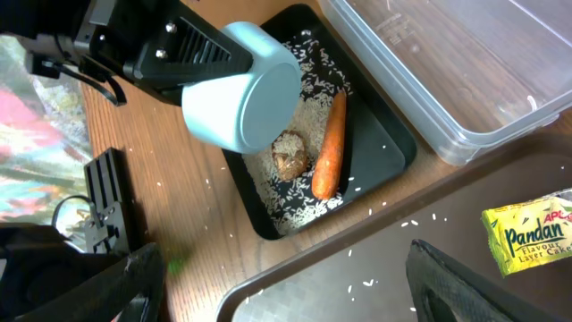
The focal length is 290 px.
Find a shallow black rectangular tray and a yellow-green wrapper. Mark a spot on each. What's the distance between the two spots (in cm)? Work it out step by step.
Shallow black rectangular tray: at (374, 164), depth: about 32.3 cm
Yellow-green wrapper: at (529, 226), depth: about 24.3 cm
Gap in the image plane: about 11.9 cm
Depth gap = 32.3 - 24.3 = 8.0 cm
Total distance = sqrt(gap in the image plane^2 + depth gap^2) = sqrt(11.9^2 + 8.0^2) = 14.3 cm
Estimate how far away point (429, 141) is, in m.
0.302
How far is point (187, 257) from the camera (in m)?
0.371
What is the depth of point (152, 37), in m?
0.205
